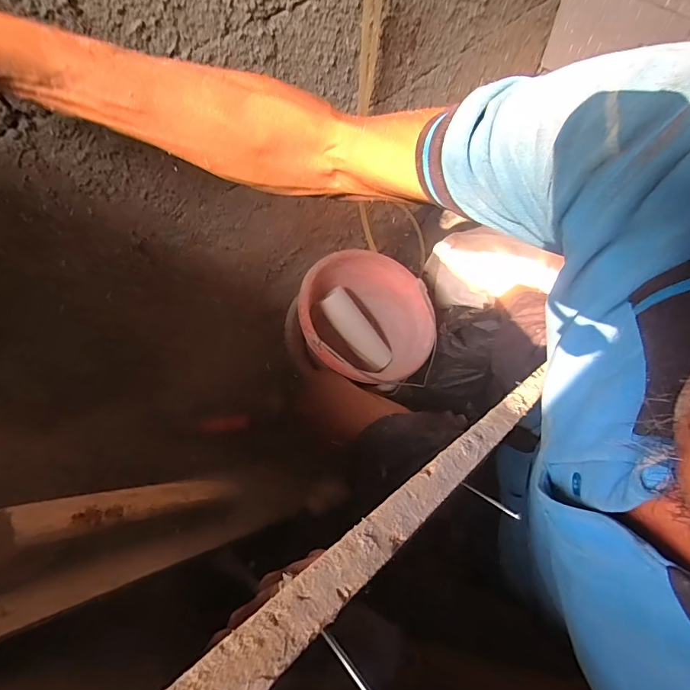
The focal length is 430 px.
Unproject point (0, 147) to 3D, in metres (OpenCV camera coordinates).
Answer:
(-0.345, -0.200, 0.437)

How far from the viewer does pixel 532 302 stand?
77.0cm

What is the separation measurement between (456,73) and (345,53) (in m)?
0.323

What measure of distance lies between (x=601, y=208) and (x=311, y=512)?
0.715 meters

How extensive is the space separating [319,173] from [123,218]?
1.190 feet

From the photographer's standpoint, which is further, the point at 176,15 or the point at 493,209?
the point at 176,15

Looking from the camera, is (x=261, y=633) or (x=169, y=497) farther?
(x=169, y=497)

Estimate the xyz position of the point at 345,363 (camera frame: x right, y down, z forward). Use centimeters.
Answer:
(0.2, 2.6, 67.6)

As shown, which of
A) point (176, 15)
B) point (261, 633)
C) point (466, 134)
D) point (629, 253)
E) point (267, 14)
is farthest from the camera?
point (267, 14)

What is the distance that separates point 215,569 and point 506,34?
116.1cm

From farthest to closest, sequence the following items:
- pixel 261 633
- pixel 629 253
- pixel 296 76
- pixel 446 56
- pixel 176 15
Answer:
pixel 446 56, pixel 296 76, pixel 176 15, pixel 629 253, pixel 261 633

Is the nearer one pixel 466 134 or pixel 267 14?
pixel 466 134

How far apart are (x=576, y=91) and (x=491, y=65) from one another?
0.926 m

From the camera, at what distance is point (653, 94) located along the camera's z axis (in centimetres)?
15.6

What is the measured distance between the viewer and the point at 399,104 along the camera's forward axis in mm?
782

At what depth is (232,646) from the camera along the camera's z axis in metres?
0.133

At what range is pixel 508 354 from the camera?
0.738 metres

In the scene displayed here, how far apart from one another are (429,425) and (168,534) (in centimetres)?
34.6

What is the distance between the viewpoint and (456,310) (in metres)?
0.918

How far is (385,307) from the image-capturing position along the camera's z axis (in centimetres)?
83.5

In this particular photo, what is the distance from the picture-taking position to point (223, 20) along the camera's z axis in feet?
1.575

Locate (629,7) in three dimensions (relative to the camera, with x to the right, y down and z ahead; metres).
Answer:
(0.609, -0.723, 0.832)

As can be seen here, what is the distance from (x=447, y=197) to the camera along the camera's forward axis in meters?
0.262
